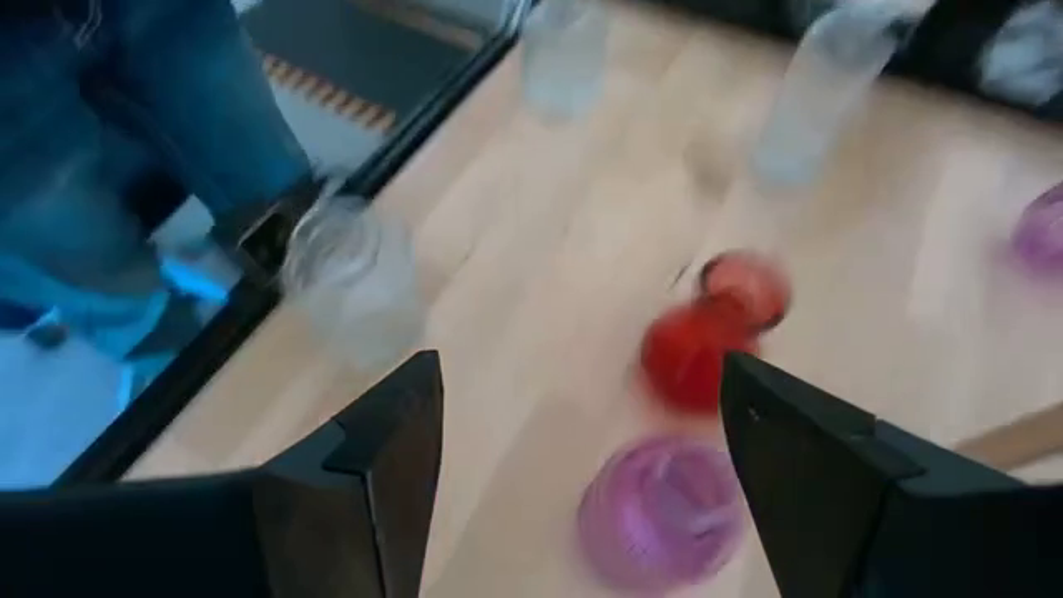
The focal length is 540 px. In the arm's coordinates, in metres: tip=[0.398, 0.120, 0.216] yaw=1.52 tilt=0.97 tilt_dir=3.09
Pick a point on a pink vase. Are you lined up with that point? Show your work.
Pink vase: at (658, 505)
Going straight down, the gripper lands at: (548, 565)
Error right in the image ≈ 0.038 m
Error up in the image ≈ 0.004 m
Image right, in the arm's axes = (cos(yaw), sin(yaw)) = (cos(1.52), sin(1.52)) = (0.051, 0.999)
Image up, in the arm's axes = (-sin(yaw), cos(yaw)) = (-0.999, 0.051)
Move = error right · image right + error up · image up = 0.038 · (0.051, 0.999) + 0.004 · (-0.999, 0.051) = (-0.002, 0.038) m
Goal = tip + move = (0.398, 0.120) + (-0.002, 0.038) = (0.396, 0.158) m
Distance to move = √((-0.002)² + 0.038²) = 0.038 m
Lined up (within 0.02 m)? 0.038 ≥ 0.02, so no
